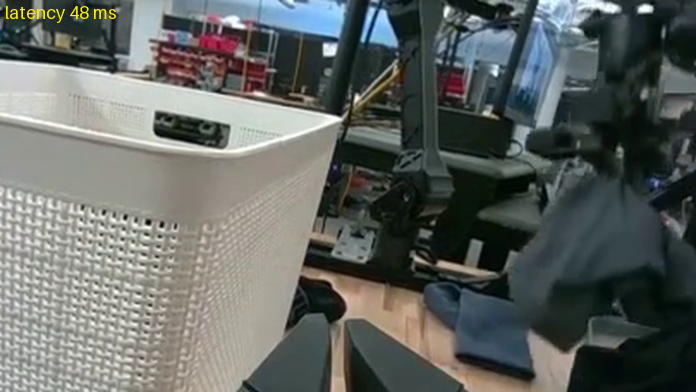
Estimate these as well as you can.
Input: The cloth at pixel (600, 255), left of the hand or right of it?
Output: Right.
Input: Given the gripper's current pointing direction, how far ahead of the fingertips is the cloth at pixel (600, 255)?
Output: 343 mm.
